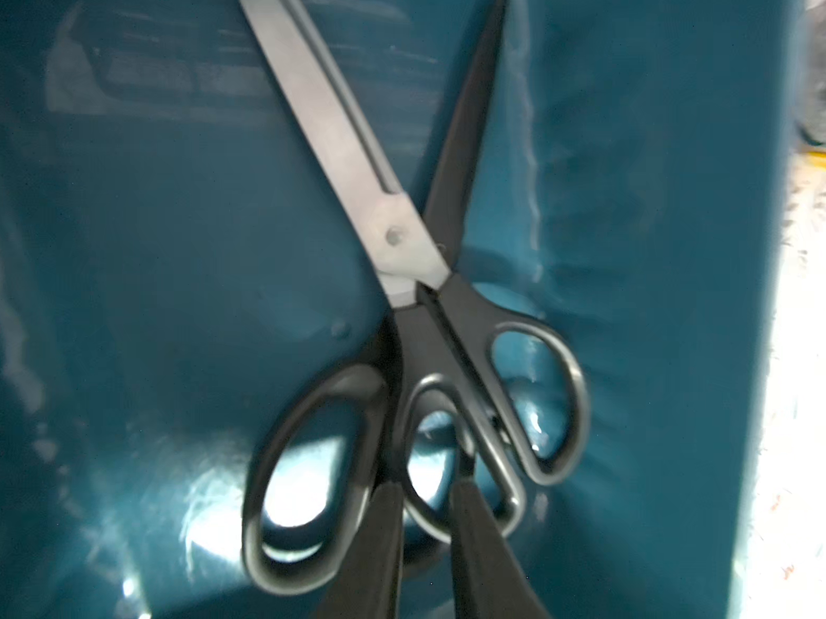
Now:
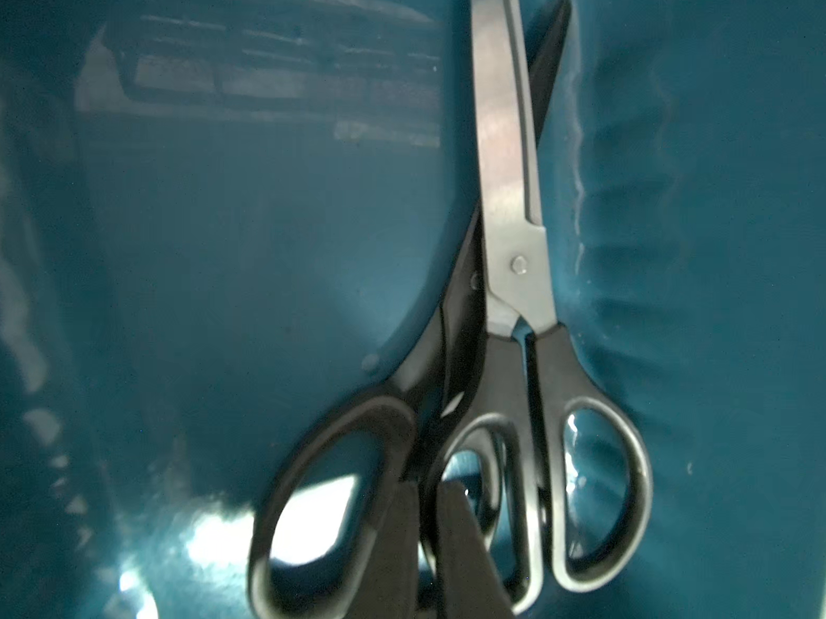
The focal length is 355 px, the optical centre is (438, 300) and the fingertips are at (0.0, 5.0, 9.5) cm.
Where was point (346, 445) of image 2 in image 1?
[326, 410]
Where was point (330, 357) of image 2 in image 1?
[300, 333]
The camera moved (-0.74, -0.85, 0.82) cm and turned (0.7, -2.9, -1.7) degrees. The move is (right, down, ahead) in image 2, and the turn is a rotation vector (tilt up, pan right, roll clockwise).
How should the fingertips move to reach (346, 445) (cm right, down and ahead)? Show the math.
Match in image 1: (326, 410)
Lens distortion: small
Without the rotation = (326, 410) rotated by (-0.7, 2.9, 1.7) degrees = (342, 410)
Disparity in y = 410 - 445 = -35 px
Pixels from centre = 410 - 300 = 110 px
Depth = (focal length · move down - pixels from centre · move ahead) / disparity = (355 · (-0.85) - 110 · 0.82) / (-35) = (-301.75 - 90.2) / (-35) = -391.95 / (-35) = 11.2 cm
Right of the camera ≈ -2.9 cm
Down from the camera ≈ 4.3 cm
Offset = (right, down, depth) - fingertips = (-2.9, 4.3, 11.2) - (0.0, 5.0, 9.5) = (-2.9, -0.7, 1.7) cm
If I closed now, would that point be between the fingertips? no
